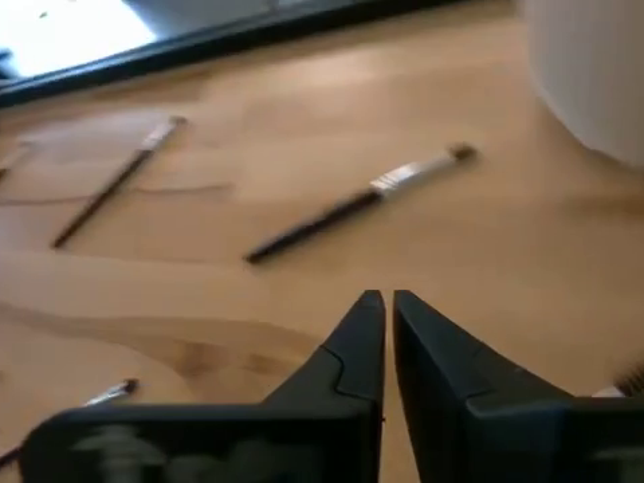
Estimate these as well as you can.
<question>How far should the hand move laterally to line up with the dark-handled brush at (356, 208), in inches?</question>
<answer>0.4 to the left</answer>
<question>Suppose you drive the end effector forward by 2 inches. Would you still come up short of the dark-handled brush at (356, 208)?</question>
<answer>Yes.</answer>
